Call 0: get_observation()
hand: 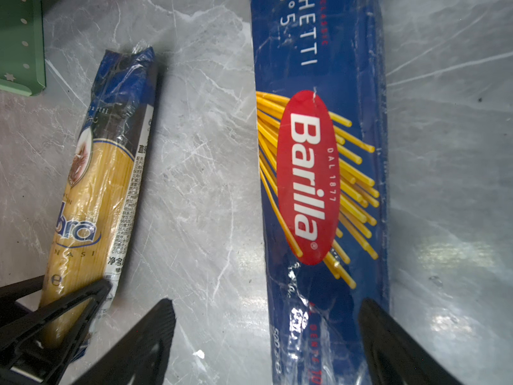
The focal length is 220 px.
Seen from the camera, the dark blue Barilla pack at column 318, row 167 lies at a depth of 108 millimetres.
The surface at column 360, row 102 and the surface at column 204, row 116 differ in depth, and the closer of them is the surface at column 360, row 102.
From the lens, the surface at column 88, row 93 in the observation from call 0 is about 275 millimetres away.
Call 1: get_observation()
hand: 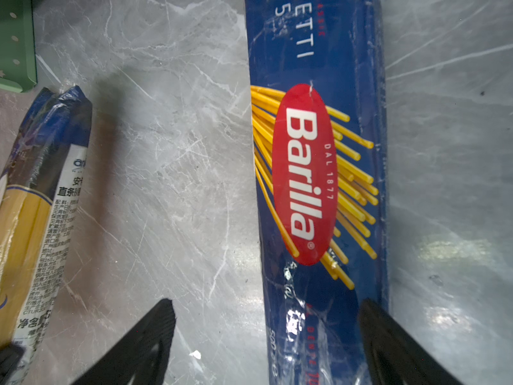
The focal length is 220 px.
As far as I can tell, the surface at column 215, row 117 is 180 millimetres from the camera.
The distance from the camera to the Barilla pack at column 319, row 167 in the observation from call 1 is 103 millimetres.
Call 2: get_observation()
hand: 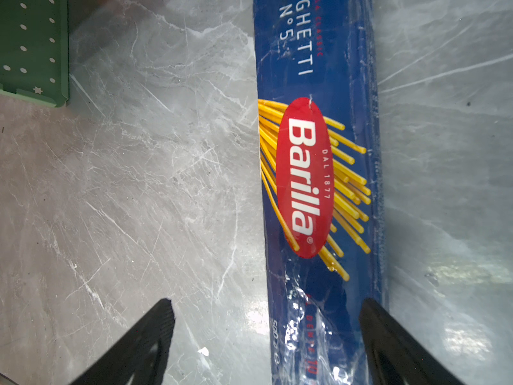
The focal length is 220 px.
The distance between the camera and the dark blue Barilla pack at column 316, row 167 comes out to 117 millimetres.
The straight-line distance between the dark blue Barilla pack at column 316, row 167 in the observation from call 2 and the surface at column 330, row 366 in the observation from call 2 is 97 millimetres.
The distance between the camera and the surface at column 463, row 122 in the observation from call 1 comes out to 106 millimetres.
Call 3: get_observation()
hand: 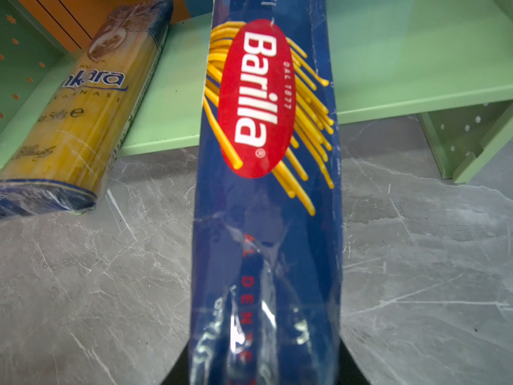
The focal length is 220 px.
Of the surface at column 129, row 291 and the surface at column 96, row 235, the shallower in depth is the surface at column 129, row 291.
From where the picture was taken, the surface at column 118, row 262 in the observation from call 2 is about 279 millimetres away.
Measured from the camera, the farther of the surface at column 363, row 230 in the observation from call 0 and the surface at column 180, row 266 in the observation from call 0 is the surface at column 180, row 266 in the observation from call 0.
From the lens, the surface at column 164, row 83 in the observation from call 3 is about 225 millimetres away.
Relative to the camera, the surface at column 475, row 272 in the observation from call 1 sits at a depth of 107 millimetres.
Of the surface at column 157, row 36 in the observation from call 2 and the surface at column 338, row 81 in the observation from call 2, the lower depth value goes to the surface at column 338, row 81 in the observation from call 2.
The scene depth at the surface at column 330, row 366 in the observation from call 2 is 111 millimetres.
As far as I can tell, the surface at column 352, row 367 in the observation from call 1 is 100 millimetres from the camera.
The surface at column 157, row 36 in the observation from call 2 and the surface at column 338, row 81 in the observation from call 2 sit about 233 millimetres from each other.
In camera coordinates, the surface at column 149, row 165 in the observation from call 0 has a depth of 227 millimetres.
